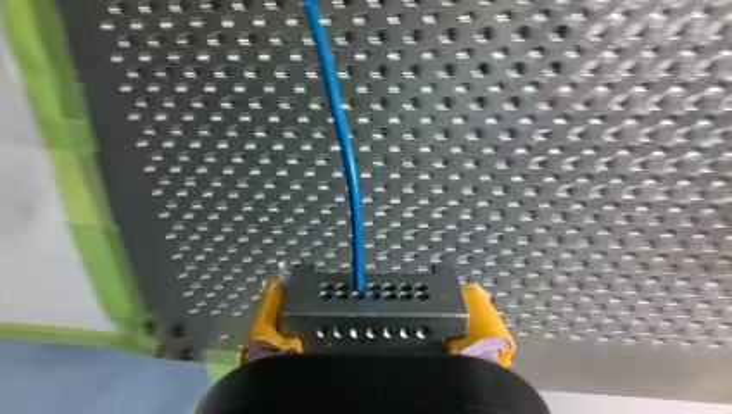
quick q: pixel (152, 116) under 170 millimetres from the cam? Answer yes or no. no
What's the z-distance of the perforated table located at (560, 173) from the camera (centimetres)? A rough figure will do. 33 centimetres
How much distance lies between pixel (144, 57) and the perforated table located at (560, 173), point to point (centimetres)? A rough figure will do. 28 centimetres
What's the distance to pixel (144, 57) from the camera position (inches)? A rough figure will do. 13 inches
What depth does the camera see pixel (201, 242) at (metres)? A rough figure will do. 0.41 metres
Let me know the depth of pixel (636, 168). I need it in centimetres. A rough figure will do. 33 centimetres
